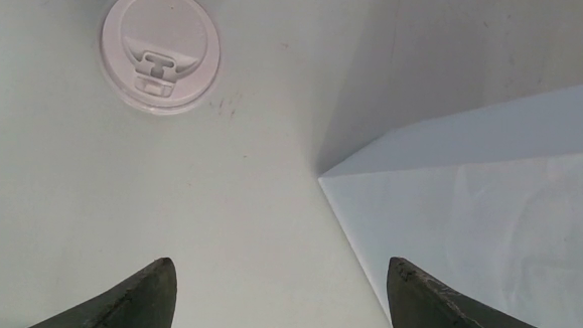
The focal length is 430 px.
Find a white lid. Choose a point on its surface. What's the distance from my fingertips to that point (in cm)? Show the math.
Where the fingertips would meet: at (280, 266), depth ≈ 14.9 cm
White lid: at (159, 34), depth ≈ 29.8 cm
Ahead = object depth - fingertip depth = 29.8 - 14.9 = 14.9 cm
Right of the fingertips ≈ -8.5 cm
Down from the fingertips ≈ -14.2 cm
Distance = √(ahead² + right² + down²) = √(14.9² + (-8.5)² + (-14.2)²) = 22.3 cm
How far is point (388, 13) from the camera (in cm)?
46.7
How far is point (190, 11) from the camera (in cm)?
30.1
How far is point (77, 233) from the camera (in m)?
0.381
